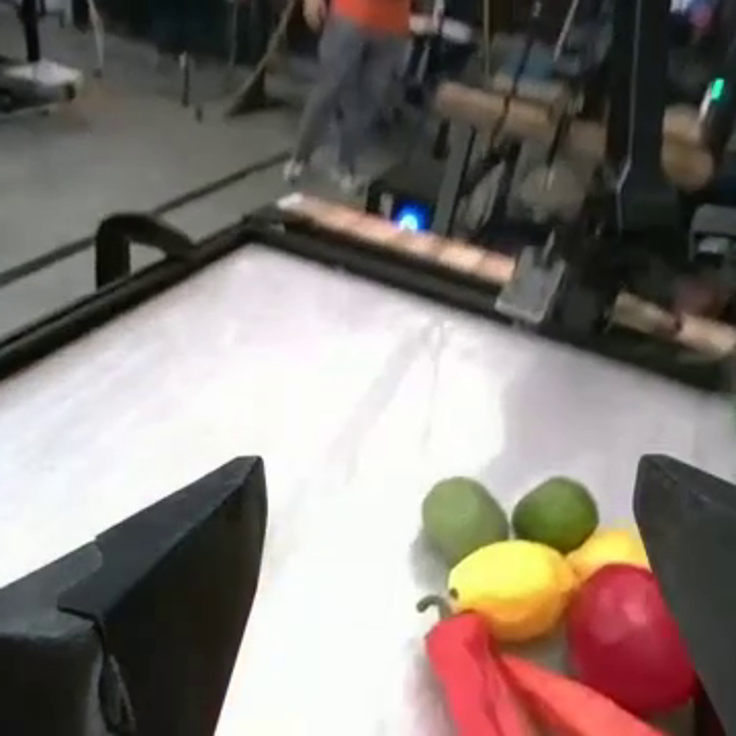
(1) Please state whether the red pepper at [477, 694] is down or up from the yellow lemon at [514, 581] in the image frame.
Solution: down
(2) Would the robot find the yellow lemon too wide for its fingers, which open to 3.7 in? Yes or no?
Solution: no
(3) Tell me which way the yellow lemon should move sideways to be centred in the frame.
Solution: left
